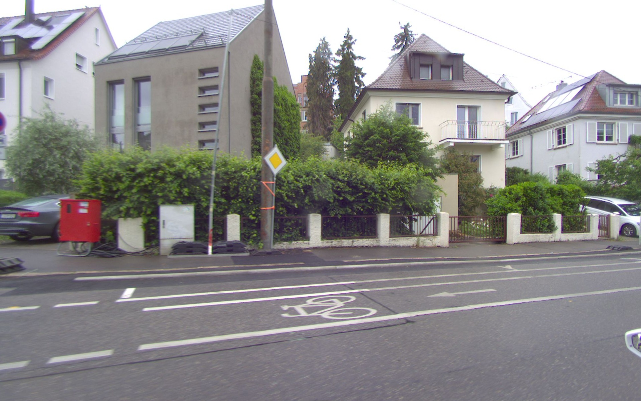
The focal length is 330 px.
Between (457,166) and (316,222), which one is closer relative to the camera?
(316,222)

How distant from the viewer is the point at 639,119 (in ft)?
86.6

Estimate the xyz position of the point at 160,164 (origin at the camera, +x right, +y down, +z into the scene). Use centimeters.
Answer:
(-419, -94, 845)

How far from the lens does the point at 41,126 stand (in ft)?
41.1

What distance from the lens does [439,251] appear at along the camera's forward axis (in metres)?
10.4

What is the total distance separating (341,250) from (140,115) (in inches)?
518

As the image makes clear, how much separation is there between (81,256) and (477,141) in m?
20.1

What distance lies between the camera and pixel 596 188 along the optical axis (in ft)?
68.3

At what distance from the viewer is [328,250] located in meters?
10.0

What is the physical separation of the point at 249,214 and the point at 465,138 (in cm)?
1503

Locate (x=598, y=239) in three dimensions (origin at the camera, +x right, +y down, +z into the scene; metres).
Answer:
(11.58, 1.47, 13.82)

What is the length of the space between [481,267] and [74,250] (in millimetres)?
9867

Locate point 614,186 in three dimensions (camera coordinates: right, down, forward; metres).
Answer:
(17.36, -0.91, 19.57)

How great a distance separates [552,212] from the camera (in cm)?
1384

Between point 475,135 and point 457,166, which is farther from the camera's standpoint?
point 475,135

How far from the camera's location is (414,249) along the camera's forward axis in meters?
10.8

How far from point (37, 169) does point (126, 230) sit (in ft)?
23.3

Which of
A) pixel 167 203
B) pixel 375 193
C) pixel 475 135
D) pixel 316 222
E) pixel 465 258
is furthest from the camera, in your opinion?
pixel 475 135

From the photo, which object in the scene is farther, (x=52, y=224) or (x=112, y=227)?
(x=52, y=224)

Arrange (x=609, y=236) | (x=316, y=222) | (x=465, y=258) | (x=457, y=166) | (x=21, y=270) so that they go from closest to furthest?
1. (x=21, y=270)
2. (x=465, y=258)
3. (x=316, y=222)
4. (x=609, y=236)
5. (x=457, y=166)

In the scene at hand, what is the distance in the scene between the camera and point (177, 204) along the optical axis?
27.4 ft

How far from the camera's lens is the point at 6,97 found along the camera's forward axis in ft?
66.7

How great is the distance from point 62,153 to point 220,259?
9.08 meters
